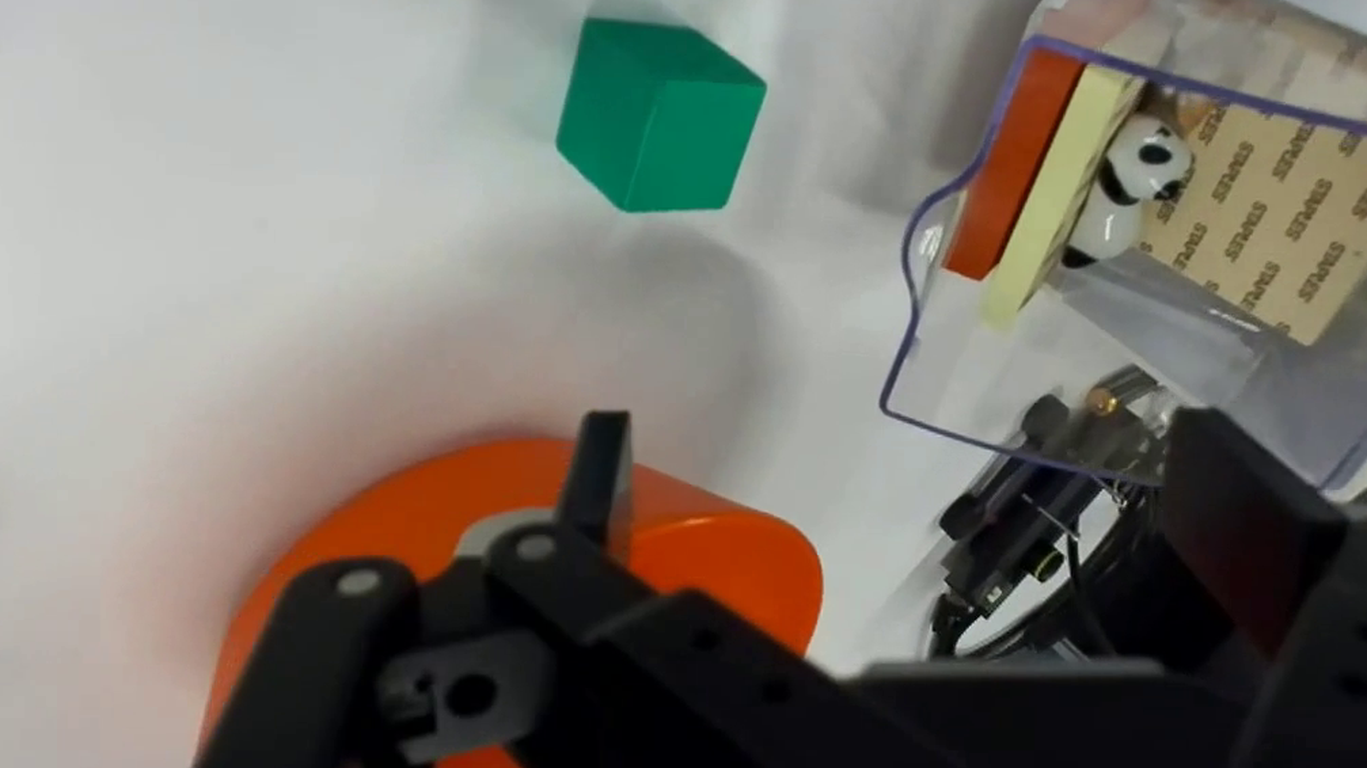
Input: Any idea how wide the green block near (x=668, y=122) is?
Output: About 0.040 m.
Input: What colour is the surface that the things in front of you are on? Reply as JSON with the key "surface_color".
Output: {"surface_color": "white"}
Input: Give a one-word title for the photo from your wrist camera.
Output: Tabletop
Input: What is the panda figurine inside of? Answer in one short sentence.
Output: The panda figurine is inside a clear plastic container.
